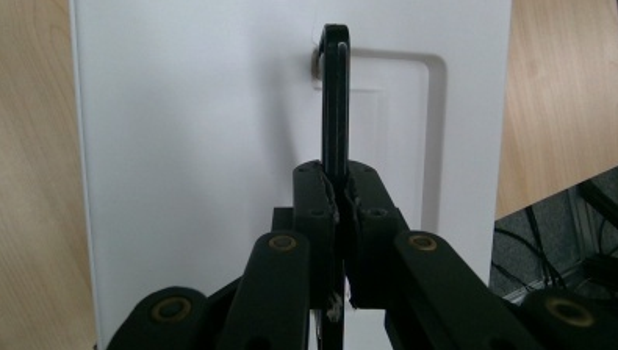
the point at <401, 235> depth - 76 mm
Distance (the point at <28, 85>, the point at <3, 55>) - 22 mm
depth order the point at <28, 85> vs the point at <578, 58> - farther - the point at <578, 58>
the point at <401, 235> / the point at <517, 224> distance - 1214 mm
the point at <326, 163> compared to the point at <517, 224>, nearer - the point at <326, 163>
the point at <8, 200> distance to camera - 221 mm
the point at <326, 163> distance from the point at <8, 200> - 237 mm
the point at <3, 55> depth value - 213 mm
